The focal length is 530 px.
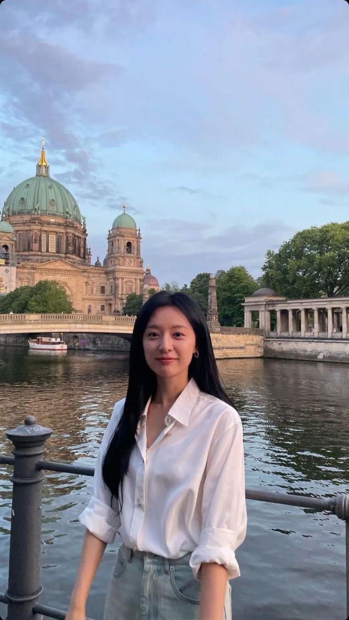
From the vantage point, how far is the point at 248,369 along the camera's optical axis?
3606 centimetres

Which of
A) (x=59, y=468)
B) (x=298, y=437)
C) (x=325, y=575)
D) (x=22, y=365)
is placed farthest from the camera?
(x=22, y=365)

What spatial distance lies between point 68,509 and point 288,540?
3535 mm

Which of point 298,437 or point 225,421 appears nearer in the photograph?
point 225,421

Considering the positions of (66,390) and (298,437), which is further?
(66,390)

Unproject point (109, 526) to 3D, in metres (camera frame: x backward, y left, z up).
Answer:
(-2.21, 0.27, -0.91)

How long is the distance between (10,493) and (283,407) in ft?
40.0

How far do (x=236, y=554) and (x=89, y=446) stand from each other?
21.4ft

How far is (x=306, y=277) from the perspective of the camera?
5294cm

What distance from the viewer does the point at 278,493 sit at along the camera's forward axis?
227 cm

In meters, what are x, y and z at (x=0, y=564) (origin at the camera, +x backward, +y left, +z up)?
(-6.59, 2.19, -3.20)

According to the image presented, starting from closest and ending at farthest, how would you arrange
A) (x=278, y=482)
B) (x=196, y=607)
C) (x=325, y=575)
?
(x=196, y=607) < (x=325, y=575) < (x=278, y=482)

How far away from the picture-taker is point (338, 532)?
8.31 meters

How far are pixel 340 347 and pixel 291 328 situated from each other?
10291 mm

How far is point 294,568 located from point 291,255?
49010mm

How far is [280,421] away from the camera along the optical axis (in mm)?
16672

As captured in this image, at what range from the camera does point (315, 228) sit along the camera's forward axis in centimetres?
5284

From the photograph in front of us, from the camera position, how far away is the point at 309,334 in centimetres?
5166

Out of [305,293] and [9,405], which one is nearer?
[9,405]

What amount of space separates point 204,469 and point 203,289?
66.2 m

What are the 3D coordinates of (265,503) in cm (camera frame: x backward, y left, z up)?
(-922, -160, -340)

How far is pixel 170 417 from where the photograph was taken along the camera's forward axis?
2078 millimetres

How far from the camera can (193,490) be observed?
1.96m
